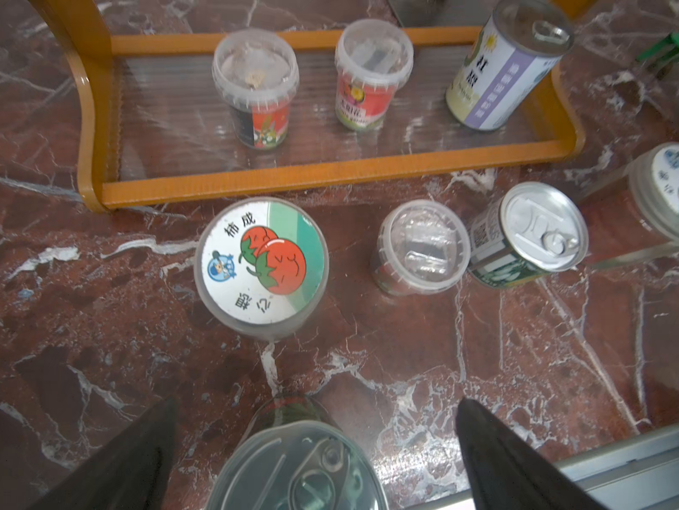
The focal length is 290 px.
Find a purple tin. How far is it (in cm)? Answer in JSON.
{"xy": [499, 71], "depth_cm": 26.2}
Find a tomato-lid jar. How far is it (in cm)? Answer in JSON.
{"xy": [261, 261], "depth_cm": 17.7}
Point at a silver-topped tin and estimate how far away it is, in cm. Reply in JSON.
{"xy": [534, 229], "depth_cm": 23.7}
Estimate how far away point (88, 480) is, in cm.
6.3
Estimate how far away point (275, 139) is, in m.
0.28
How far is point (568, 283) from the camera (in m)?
0.29
